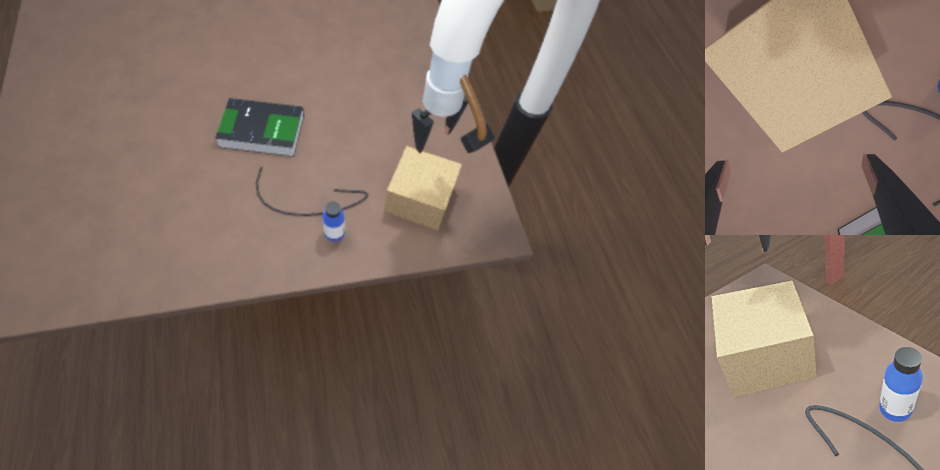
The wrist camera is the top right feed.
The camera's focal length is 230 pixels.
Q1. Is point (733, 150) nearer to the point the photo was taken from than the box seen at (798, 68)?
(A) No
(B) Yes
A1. A

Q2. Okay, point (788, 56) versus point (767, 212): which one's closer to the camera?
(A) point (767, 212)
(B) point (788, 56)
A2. B

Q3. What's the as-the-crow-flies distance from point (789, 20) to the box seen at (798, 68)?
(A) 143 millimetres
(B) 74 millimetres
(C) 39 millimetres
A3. C

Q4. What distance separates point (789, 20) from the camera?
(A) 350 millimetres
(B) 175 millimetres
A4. B

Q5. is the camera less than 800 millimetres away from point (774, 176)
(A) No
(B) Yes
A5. B

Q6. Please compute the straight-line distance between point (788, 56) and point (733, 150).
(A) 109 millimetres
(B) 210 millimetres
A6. B

